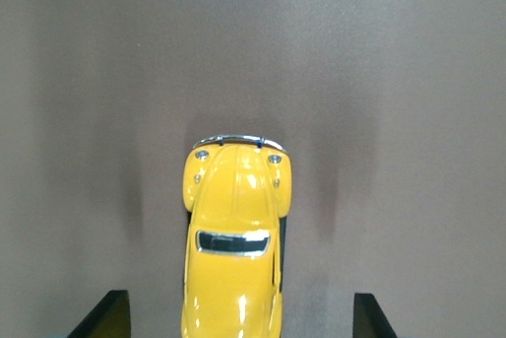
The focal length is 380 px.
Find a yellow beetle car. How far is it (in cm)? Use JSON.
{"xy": [238, 174], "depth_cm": 15.4}
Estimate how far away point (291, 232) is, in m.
0.183
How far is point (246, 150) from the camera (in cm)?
16.0
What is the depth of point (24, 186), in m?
0.177
